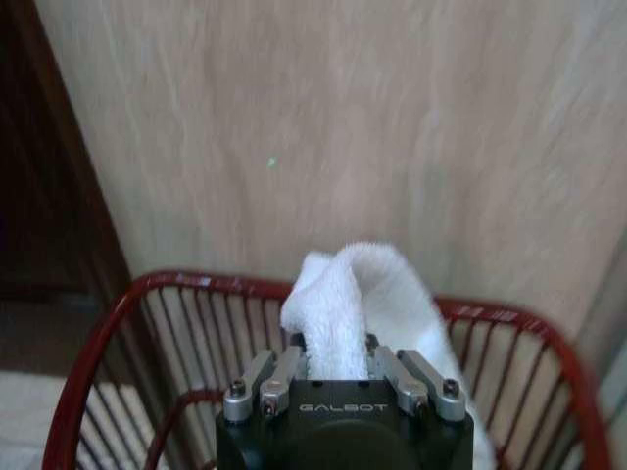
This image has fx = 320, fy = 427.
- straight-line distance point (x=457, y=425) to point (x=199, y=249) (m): 0.271
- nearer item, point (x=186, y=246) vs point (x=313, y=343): point (x=313, y=343)
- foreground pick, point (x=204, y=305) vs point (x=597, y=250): point (x=597, y=250)
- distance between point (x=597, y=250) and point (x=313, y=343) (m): 0.249
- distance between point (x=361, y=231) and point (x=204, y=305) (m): 0.168
